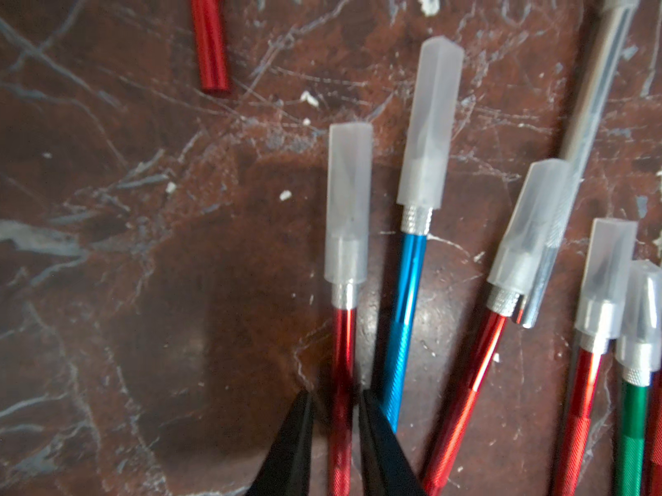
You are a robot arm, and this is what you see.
Measured from the camera, the red knife near [342, 343] is 8.6 centimeters away.
From the viewpoint of this photo, pixel [658, 56] is 9.3 centimeters away.
The translucent protective cap near [347, 201] appears at a camera distance of 7.6 centimeters.
Seen from the camera, pixel [466, 72] lies at a depth of 8.3 centimeters.
In camera coordinates, pixel [142, 212] has a depth of 7.6 centimeters.
Pixel [384, 368] is at a depth of 9.5 centimeters.
